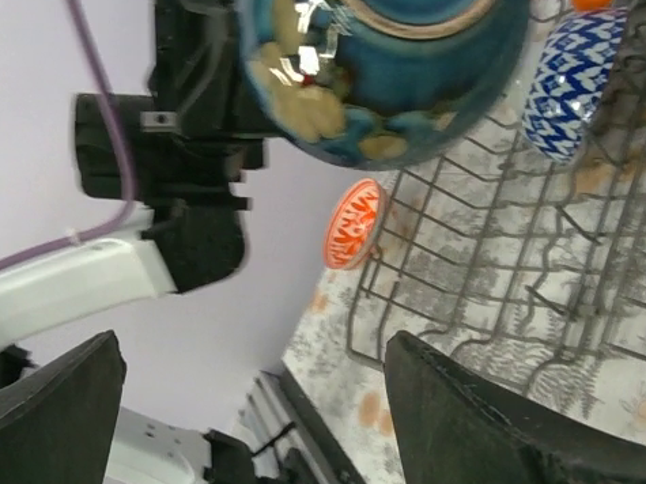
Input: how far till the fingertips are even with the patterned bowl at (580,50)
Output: 28.1 centimeters ahead.
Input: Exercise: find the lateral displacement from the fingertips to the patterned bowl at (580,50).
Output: I'd say 21.8 centimeters right.
